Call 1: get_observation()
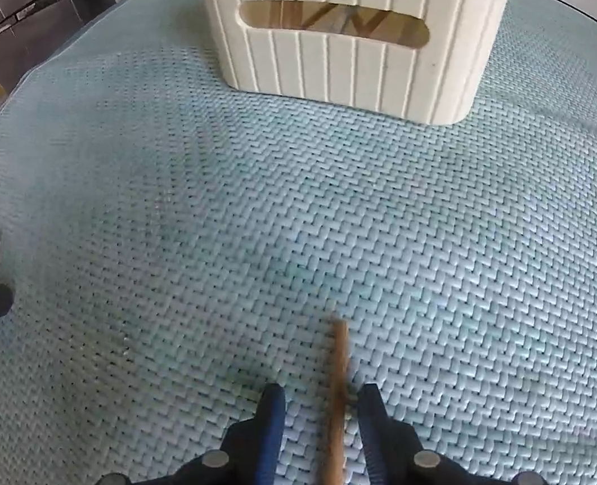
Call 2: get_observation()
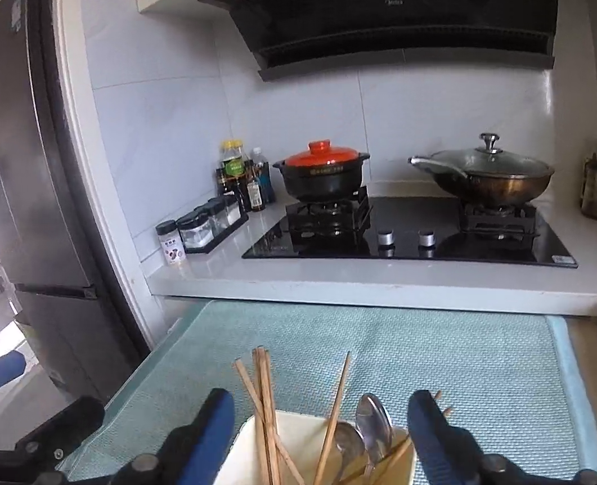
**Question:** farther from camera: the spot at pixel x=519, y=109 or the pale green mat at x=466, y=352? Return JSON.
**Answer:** {"result": "spot at pixel x=519, y=109"}

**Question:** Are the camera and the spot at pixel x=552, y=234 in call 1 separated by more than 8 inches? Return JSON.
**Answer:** {"result": false}

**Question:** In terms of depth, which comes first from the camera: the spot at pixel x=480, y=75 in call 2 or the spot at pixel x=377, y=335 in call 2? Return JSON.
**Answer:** {"result": "spot at pixel x=377, y=335 in call 2"}

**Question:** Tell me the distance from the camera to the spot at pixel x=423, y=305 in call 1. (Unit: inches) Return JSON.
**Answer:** {"result_in": 5.0}

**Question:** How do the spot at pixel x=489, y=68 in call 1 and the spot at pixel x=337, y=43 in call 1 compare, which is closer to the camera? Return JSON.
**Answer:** {"result": "spot at pixel x=337, y=43 in call 1"}

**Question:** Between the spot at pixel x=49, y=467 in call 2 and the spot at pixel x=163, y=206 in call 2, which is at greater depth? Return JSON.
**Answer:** {"result": "spot at pixel x=163, y=206 in call 2"}

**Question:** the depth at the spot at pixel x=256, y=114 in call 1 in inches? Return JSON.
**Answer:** {"result_in": 7.6}

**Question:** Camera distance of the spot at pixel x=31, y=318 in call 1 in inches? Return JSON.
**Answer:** {"result_in": 5.7}

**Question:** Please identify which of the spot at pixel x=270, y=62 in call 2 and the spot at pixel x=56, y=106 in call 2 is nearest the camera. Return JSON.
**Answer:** {"result": "spot at pixel x=56, y=106 in call 2"}

